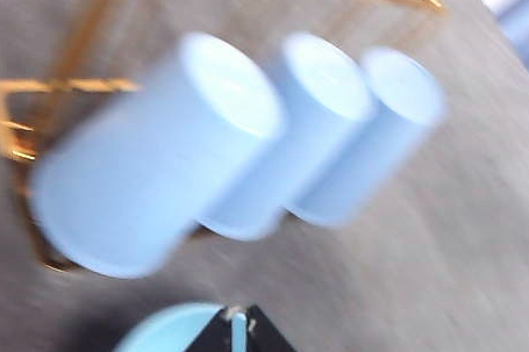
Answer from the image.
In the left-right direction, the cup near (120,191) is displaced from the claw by 54 mm to the left.
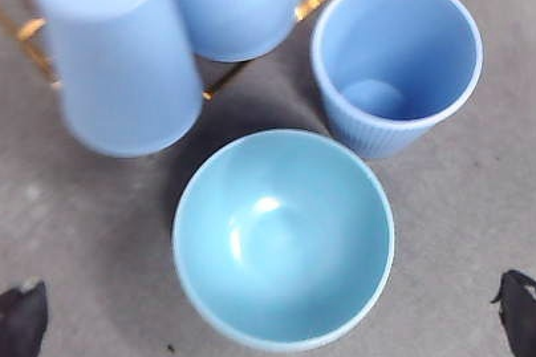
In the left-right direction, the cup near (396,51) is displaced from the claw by 73 mm to the right.
